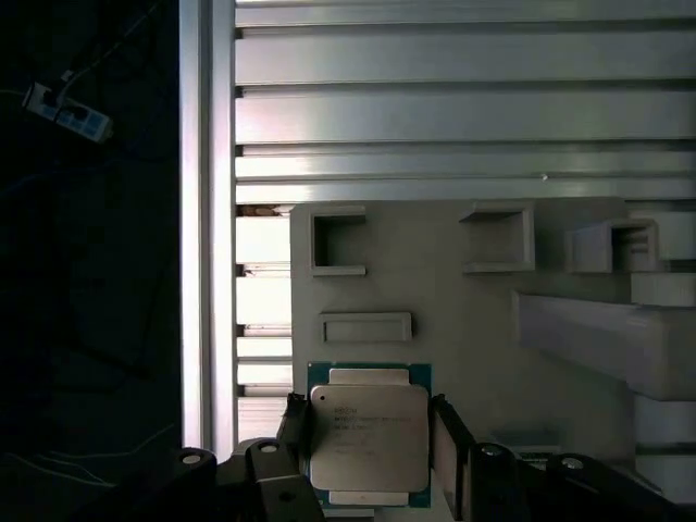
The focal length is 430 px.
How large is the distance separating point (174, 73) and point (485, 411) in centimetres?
118.7

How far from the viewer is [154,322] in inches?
44.00

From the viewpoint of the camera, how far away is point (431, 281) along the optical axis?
0.902 feet

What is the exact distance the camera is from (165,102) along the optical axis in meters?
1.13

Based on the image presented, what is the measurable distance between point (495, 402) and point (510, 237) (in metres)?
0.11

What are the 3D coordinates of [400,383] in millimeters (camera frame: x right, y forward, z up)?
(20, 157, -42)

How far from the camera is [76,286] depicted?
112.1cm

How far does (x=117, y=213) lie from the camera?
112.2cm

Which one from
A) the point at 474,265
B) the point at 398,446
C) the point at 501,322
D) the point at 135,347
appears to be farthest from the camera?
the point at 135,347

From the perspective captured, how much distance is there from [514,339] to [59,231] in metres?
1.22

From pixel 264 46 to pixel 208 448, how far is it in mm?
271

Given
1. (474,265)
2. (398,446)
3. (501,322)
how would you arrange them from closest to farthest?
(398,446)
(474,265)
(501,322)

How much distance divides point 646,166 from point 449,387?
19.3 cm

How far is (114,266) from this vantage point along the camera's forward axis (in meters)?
1.12

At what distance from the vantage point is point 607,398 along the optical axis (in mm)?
272

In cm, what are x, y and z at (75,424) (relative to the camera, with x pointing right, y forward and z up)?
(-71.4, 112.6, -41.1)

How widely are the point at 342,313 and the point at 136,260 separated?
101.3 centimetres

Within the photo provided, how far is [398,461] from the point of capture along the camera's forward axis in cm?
15.0

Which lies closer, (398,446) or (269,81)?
(398,446)

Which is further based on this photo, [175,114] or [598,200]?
[175,114]

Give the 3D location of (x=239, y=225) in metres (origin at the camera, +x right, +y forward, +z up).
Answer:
(-0.070, 0.286, 0.029)

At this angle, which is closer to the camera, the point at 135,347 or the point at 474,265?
the point at 474,265

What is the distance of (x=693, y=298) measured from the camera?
0.909 ft
